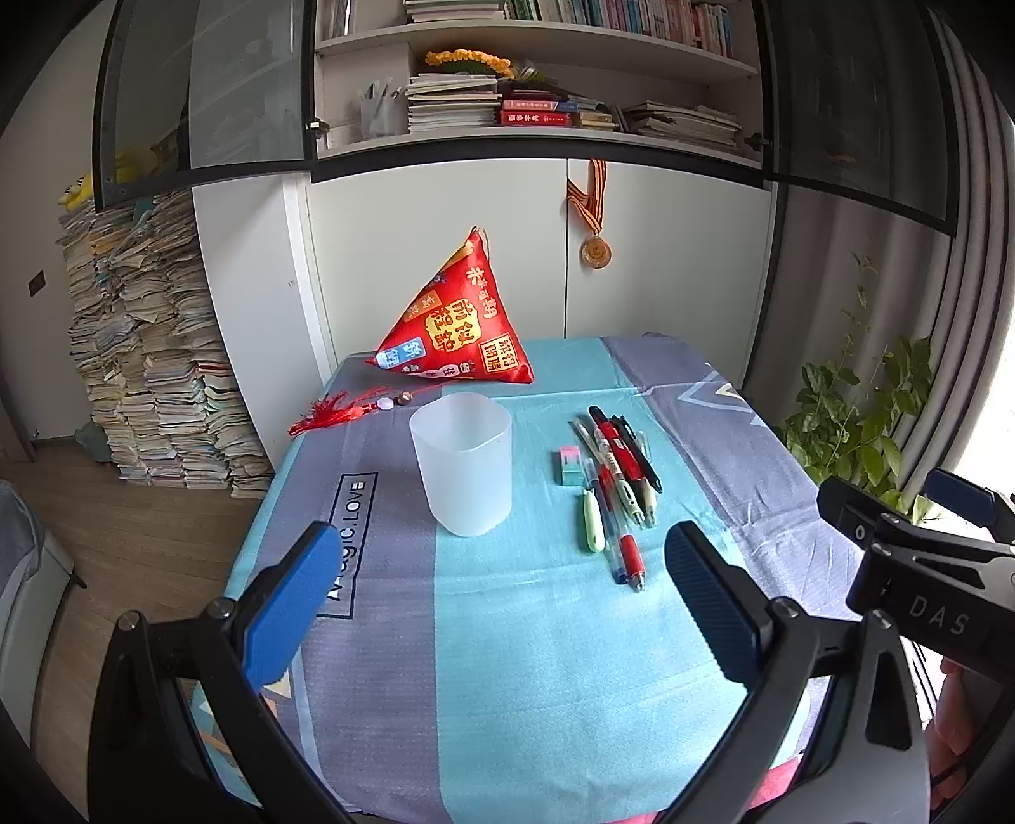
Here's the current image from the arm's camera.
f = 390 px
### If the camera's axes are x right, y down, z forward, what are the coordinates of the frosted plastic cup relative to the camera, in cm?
-4.1, 1.6, 31.9

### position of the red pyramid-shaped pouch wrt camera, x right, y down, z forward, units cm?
-6.3, -9.8, 45.0

